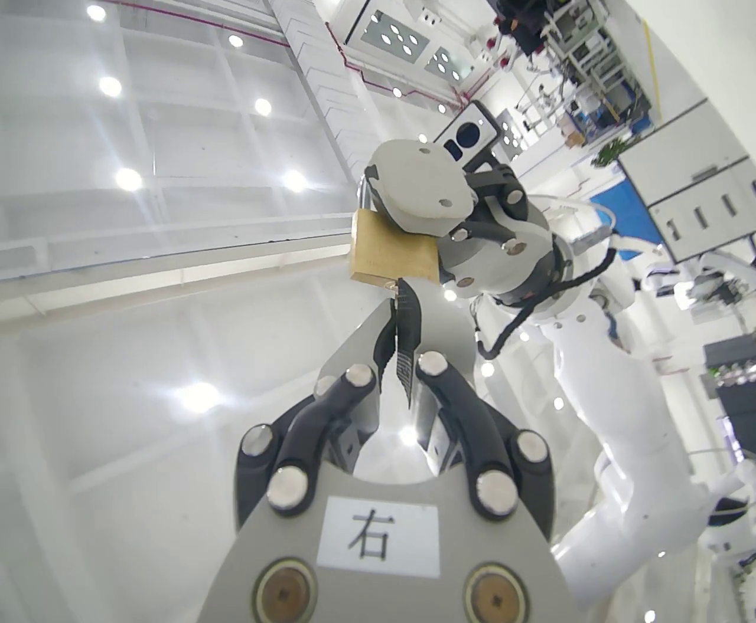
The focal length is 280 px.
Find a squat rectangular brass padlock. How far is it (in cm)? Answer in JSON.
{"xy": [384, 253], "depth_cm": 12.9}
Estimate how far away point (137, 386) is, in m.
2.514
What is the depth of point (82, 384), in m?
2.257
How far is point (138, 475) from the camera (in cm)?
225.6
